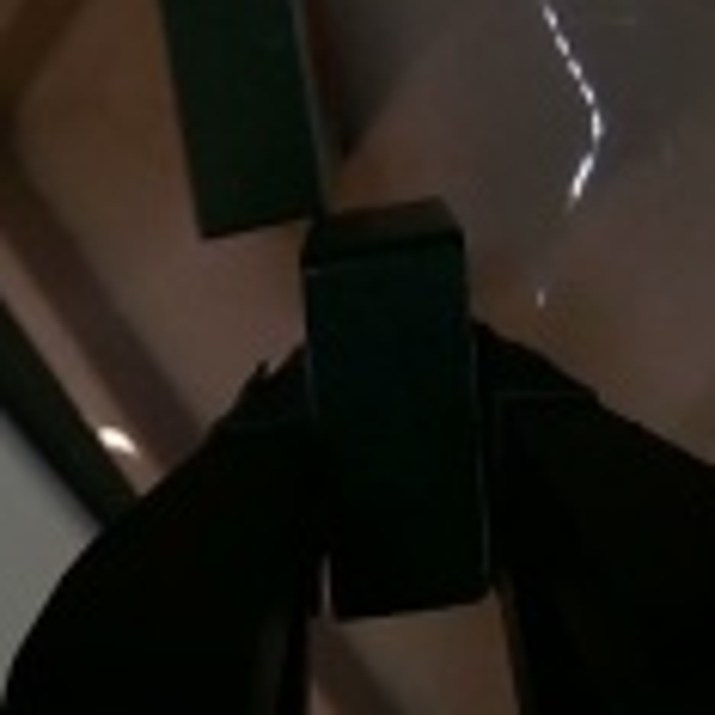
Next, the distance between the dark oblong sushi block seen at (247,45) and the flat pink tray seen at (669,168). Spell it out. Three inches.
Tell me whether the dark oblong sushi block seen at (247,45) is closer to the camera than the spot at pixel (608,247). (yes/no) Yes.
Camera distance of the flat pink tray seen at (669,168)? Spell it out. Seven inches.
